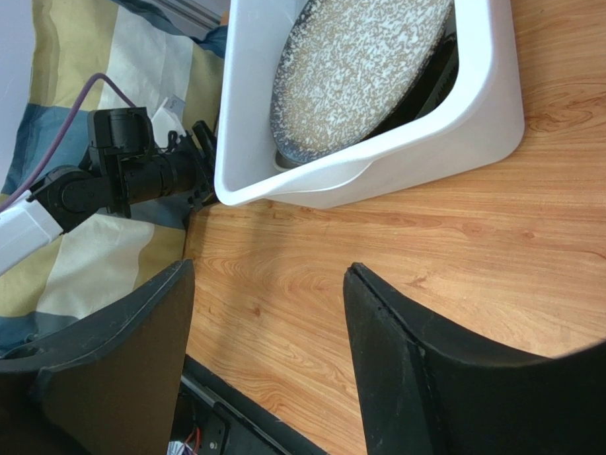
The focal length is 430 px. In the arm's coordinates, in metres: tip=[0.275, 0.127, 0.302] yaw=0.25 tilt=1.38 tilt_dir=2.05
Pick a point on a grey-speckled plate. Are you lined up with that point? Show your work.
Grey-speckled plate: at (366, 34)
Where the gripper would land, going straight down: (562, 332)
Gap right in the picture ≈ -0.079 m
Gap up in the picture ≈ 0.298 m
Picture right, in the arm's axes = (cos(yaw), sin(yaw)) = (cos(0.25), sin(0.25)) = (0.969, 0.247)
Picture up, in the arm's axes = (-sin(yaw), cos(yaw)) = (-0.247, 0.969)
Move = gap right × picture right + gap up × picture up = -0.079 × (0.969, 0.247) + 0.298 × (-0.247, 0.969) = (-0.150, 0.269) m
New position = tip + move = (0.275, 0.127) + (-0.150, 0.269) = (0.125, 0.396) m
Length of the move = √((-0.150)² + 0.269²) = 0.308 m
Lined up (within 0.02 m)? 0.308 ≥ 0.02, so no
